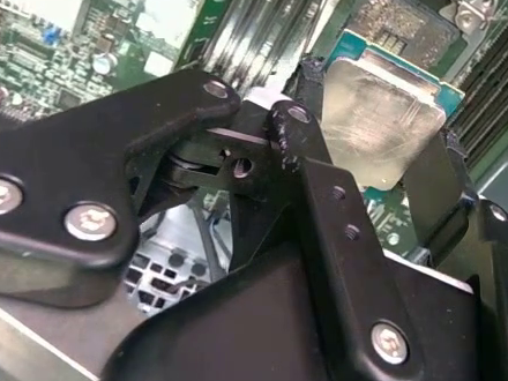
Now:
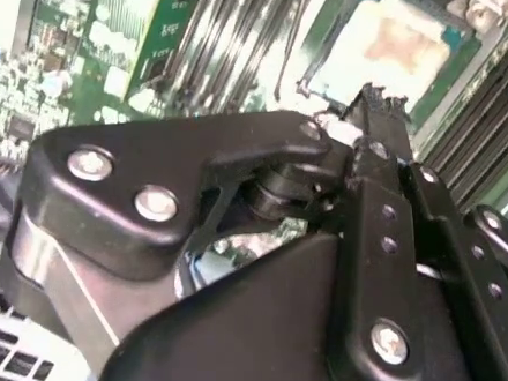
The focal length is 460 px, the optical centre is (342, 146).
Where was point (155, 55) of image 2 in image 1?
[196, 42]
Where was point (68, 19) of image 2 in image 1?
[120, 8]
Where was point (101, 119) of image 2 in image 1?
hidden
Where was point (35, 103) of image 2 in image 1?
[83, 80]
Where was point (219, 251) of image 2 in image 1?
hidden
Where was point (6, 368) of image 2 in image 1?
hidden
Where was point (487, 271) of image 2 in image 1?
on the gripper
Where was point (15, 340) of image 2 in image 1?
hidden
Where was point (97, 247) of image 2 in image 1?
moved
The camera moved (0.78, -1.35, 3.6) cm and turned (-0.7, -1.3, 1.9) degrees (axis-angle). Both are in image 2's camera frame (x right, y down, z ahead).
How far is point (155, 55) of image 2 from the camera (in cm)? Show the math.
Match in image 1: (196, 42)
Lens distortion: small
With the camera's turn undone = (196, 42) rotated by (0.7, 1.3, -1.9) degrees = (204, 42)
Parallax in x = 204 − 155 = 49 px
Pixels from centre = 204 − 342 = -138 px
Depth = (focal length × move right − pixels from centre × move ahead) ÷ parallax = (460 × 0.78 − (-138) × 3.6) ÷ 49 = (358.8 − (-496.8)) ÷ 49 = 855.6 ÷ 49 = 17.5 cm
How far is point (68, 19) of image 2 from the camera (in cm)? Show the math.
Match in image 1: (120, 8)
Lens distortion: small
With the camera's turn undone = (120, 8) rotated by (0.7, 1.3, -1.9) degrees = (127, 11)
Parallax in x = 127 − 68 = 59 px
Pixels from centre = 127 − 342 = -215 px
Depth = (focal length × move right − pixels from centre × move ahead) ÷ parallax = (460 × 0.78 − (-215) × 3.6) ÷ 59 = (358.8 − (-774)) ÷ 59 = 1132.8 ÷ 59 = 19.2 cm
